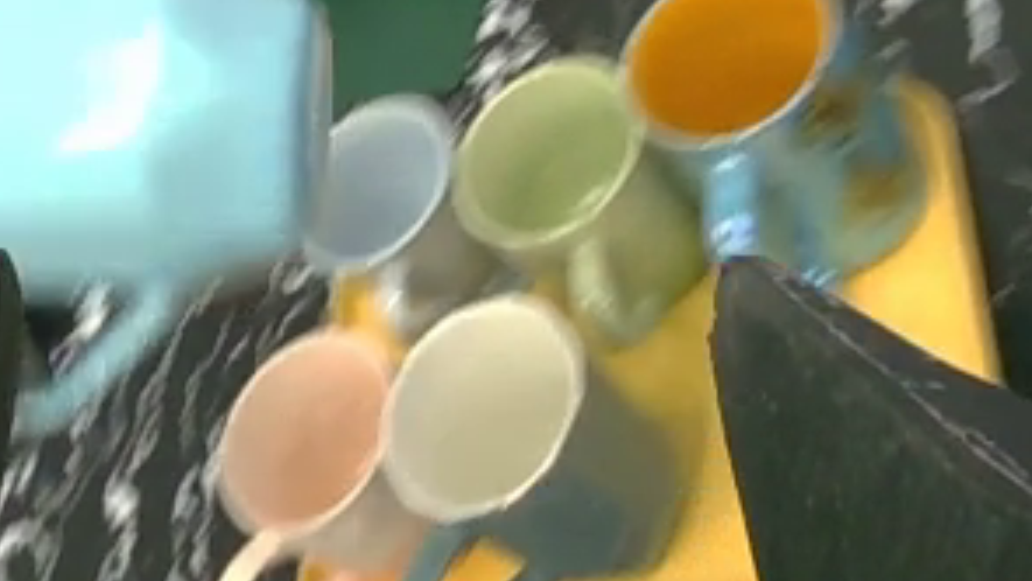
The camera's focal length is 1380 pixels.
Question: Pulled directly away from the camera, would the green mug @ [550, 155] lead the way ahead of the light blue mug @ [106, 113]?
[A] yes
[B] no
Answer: [A] yes

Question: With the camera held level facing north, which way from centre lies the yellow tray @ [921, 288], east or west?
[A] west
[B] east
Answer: [B] east

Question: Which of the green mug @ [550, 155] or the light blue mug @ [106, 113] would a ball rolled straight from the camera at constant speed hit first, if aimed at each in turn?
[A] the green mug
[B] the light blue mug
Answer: [B] the light blue mug

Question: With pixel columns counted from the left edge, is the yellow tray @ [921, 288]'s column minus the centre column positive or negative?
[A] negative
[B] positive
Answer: [B] positive

